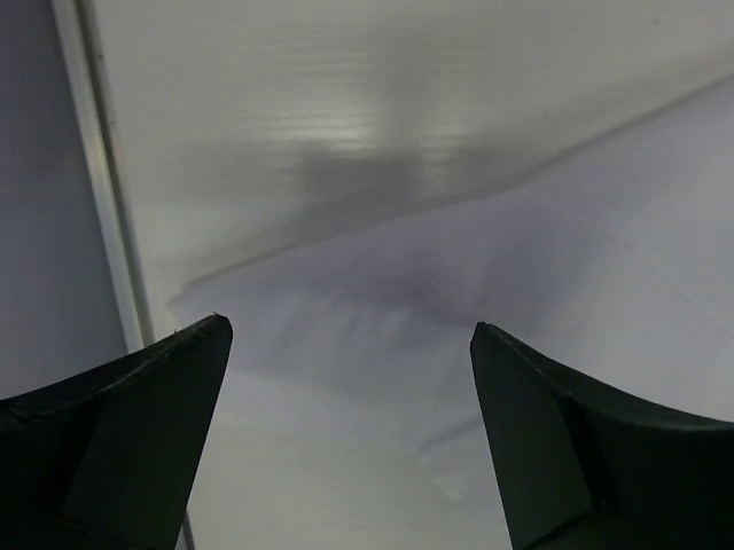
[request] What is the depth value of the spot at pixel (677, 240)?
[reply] 202 mm
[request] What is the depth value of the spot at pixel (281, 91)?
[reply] 192 mm
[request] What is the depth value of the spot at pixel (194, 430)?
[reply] 122 mm
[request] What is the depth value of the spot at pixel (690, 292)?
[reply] 210 mm
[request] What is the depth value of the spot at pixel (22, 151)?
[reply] 207 mm
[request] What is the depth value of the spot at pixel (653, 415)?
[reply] 70 mm
